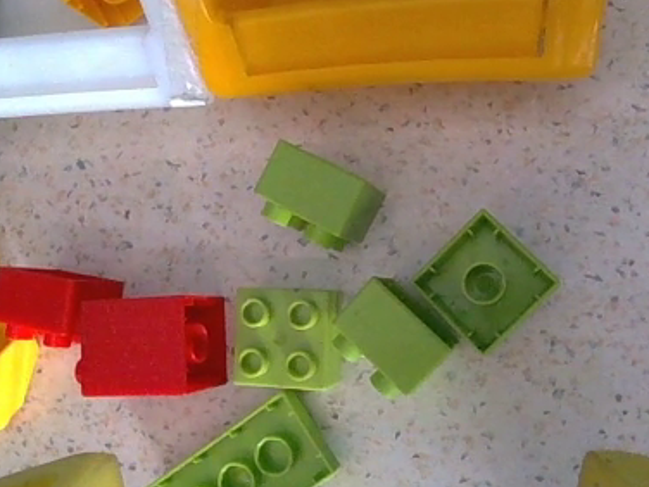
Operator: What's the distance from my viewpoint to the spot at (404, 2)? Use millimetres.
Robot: about 191 millimeters
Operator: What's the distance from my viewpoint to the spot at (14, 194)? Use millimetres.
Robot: about 275 millimeters
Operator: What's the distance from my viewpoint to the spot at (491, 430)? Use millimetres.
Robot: about 217 millimeters
